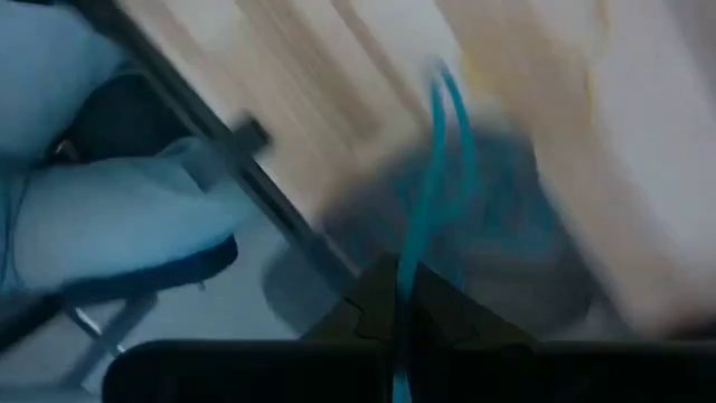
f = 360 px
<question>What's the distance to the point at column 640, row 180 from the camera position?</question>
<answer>It's about 216 mm away.</answer>
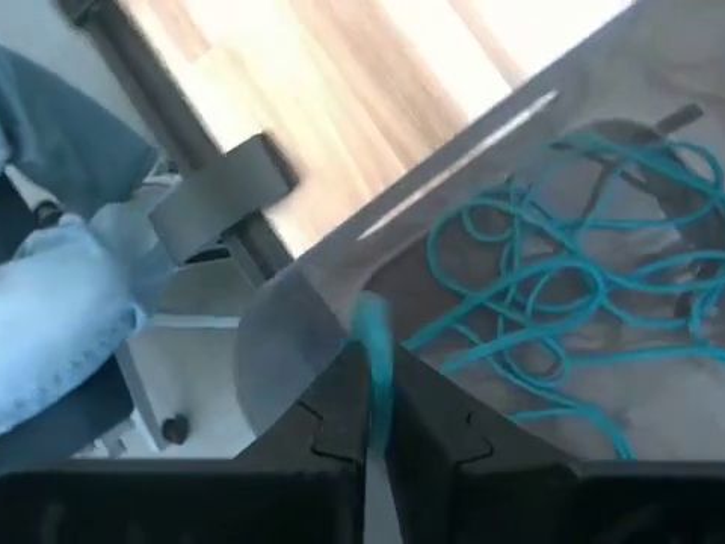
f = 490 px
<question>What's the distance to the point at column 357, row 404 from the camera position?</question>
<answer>It's about 75 mm away.</answer>
